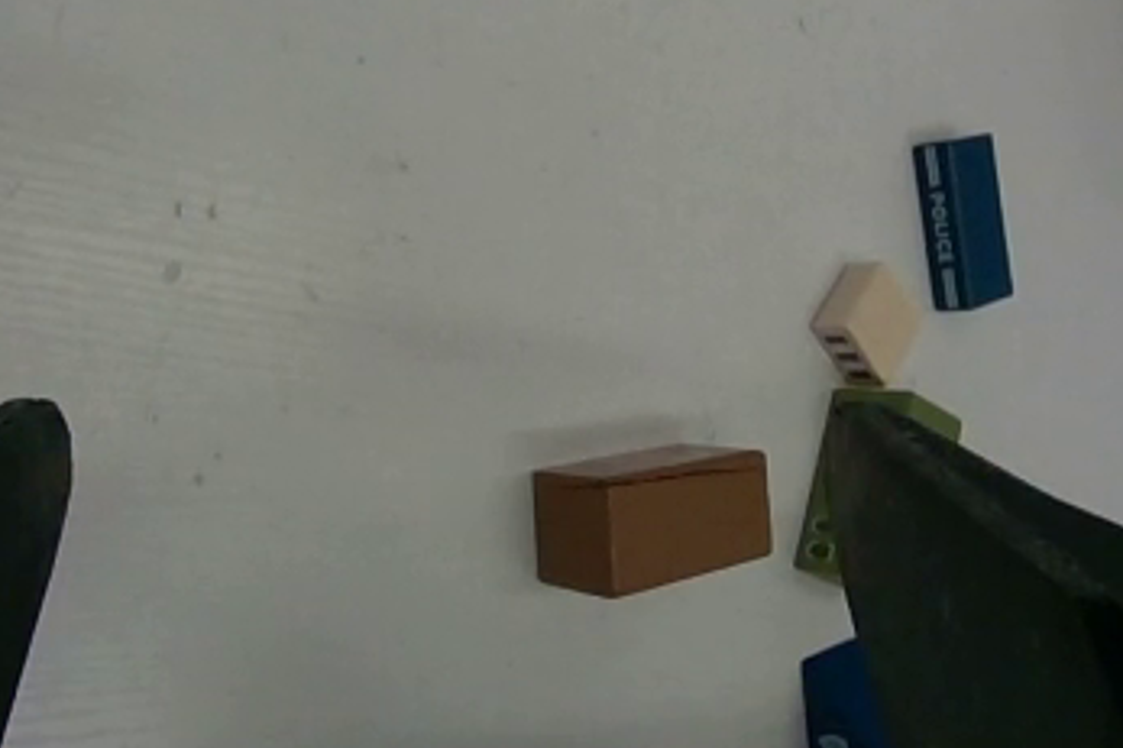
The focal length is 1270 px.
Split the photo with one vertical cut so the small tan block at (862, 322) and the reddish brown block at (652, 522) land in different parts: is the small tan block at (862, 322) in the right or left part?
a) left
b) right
b)
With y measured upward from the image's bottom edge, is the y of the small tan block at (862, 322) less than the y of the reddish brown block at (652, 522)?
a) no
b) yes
a)
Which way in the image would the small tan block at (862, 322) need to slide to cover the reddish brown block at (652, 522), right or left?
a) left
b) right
a)
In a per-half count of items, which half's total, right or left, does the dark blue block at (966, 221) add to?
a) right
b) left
a)
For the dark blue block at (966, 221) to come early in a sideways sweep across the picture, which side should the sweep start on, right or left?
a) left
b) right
b)
